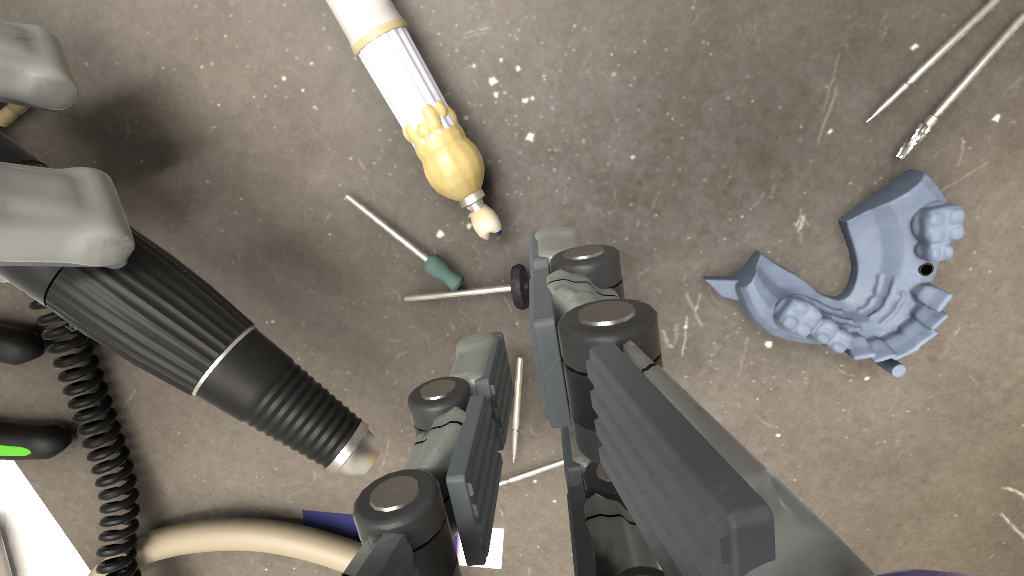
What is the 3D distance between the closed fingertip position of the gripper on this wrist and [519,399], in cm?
6.2

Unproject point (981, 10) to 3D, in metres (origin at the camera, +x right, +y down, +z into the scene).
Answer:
(0.133, -0.078, 0.159)

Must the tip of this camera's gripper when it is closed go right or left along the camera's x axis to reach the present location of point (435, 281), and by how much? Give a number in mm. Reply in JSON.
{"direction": "left", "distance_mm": 31}

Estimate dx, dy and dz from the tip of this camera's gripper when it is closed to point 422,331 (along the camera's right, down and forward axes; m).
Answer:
(-0.036, -0.011, 0.057)

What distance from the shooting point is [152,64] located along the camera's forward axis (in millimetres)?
178

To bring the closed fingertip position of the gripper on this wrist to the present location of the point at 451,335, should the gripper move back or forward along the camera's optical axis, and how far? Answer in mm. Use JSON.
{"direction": "forward", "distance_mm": 57}

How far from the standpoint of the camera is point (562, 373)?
9.1 centimetres

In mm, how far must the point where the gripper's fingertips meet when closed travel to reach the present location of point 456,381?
22

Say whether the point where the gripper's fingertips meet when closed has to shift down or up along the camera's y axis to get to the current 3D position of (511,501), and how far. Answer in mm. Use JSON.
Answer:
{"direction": "down", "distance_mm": 58}

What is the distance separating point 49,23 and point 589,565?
0.221 metres

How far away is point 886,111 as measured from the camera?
0.170 meters

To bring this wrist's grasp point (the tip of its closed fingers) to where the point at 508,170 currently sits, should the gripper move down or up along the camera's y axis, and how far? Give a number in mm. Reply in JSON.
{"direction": "up", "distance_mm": 65}

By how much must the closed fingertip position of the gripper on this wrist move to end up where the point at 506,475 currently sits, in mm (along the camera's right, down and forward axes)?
(-6, 46, 74)

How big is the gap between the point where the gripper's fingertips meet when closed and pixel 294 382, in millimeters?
61

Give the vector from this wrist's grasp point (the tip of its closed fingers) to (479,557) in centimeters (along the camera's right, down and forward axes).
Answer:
(-1.0, 2.3, -4.1)

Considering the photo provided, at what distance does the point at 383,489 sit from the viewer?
9.6cm

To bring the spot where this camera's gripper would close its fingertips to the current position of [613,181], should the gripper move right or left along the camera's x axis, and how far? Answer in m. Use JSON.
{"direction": "right", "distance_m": 0.029}

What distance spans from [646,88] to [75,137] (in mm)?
187

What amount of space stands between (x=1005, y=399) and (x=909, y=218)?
0.086m

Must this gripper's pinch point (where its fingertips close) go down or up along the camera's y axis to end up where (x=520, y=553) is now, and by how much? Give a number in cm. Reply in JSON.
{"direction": "down", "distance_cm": 8.2}
